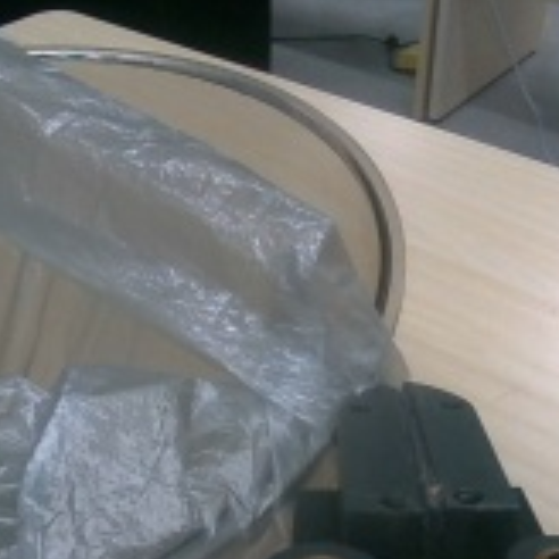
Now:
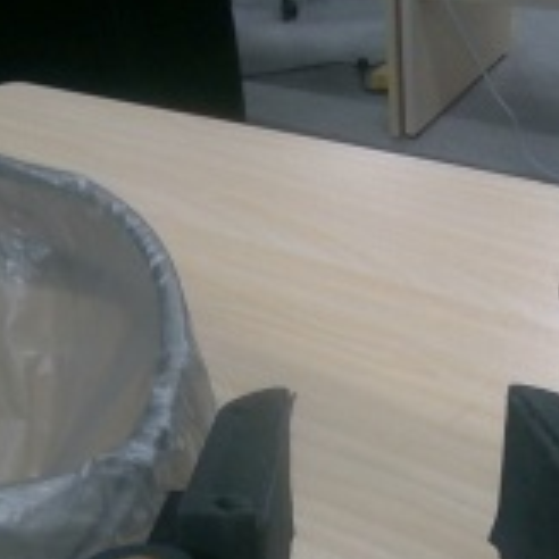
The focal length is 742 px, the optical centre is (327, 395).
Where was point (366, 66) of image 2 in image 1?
[395, 44]
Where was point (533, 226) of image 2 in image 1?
out of view
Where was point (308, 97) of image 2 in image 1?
[334, 67]
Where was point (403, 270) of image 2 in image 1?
[456, 248]
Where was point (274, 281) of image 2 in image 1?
hidden
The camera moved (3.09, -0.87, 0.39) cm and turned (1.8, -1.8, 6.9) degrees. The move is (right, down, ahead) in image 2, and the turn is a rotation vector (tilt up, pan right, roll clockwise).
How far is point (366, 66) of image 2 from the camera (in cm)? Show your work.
Same point in image 1: (395, 44)
Lens distortion: small
Without the rotation = (395, 44) rotated by (-1.8, 1.8, -6.9) degrees = (377, 64)
Disparity in x = 377 - 366 = 11 px
Pixels from centre = 377 - 327 = 50 px
Depth = (focal length · move right - pixels from centre · move ahead) / disparity = (742 · 3.09 - 50 · 0.39) / 11 = (2292.78 - 19.5) / 11 = 2273.28 / 11 = 206.7 cm
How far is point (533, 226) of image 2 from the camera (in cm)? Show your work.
Same point in image 1: out of view, so can't triangulate
Depth by eye ≈ 40.1 cm
